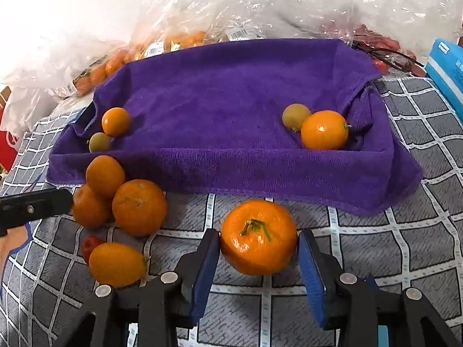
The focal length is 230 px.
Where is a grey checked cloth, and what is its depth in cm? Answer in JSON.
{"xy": [257, 323], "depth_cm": 10.9}
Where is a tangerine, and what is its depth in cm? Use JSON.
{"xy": [324, 131], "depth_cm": 15.2}
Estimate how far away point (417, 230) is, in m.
0.121
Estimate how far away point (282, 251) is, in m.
0.107
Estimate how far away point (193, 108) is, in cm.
23.0
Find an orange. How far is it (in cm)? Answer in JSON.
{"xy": [259, 233], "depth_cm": 10.8}
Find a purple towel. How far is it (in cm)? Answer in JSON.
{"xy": [208, 131], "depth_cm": 20.4}
